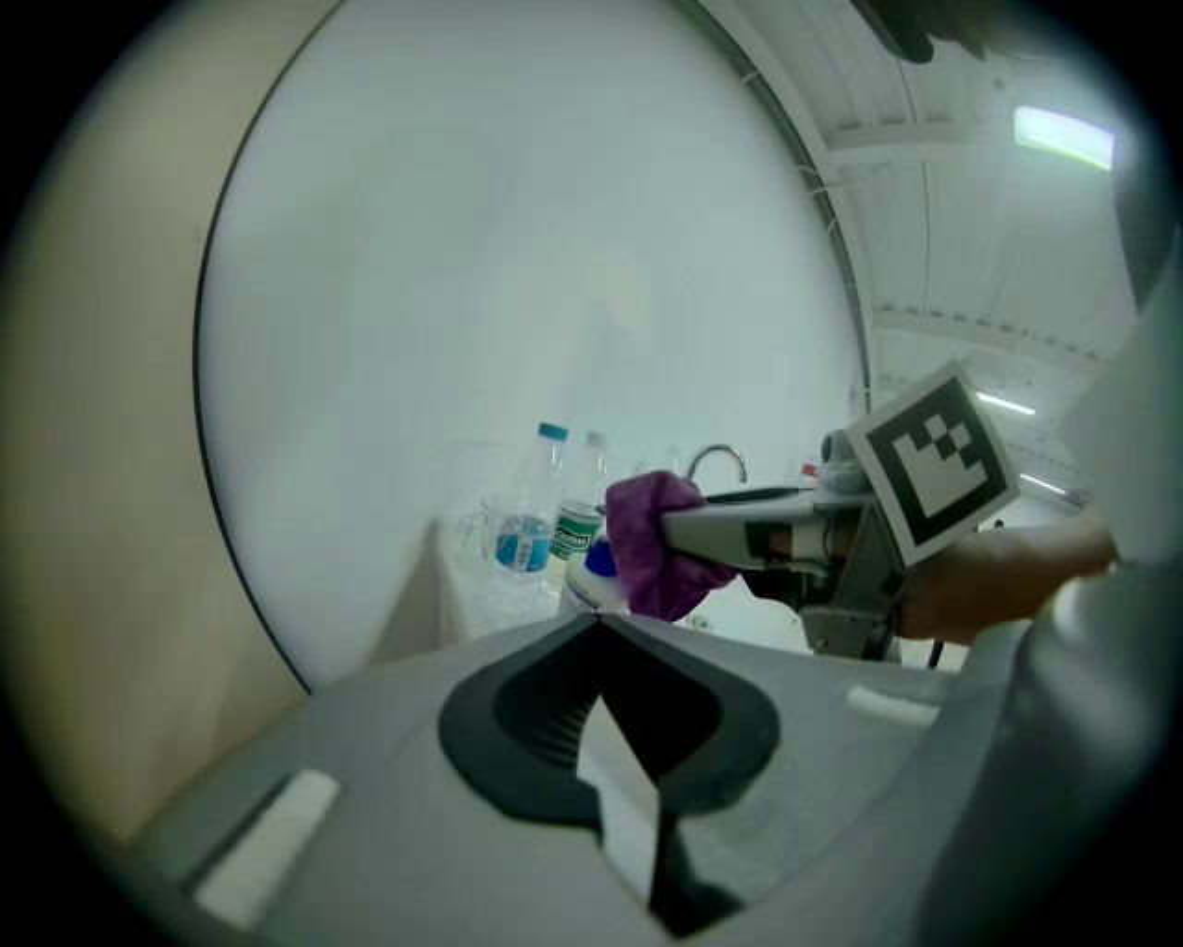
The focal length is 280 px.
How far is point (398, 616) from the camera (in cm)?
38.7
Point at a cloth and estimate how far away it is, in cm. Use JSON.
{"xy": [653, 541], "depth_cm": 18.0}
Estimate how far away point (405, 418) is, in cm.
34.0
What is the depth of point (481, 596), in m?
0.294
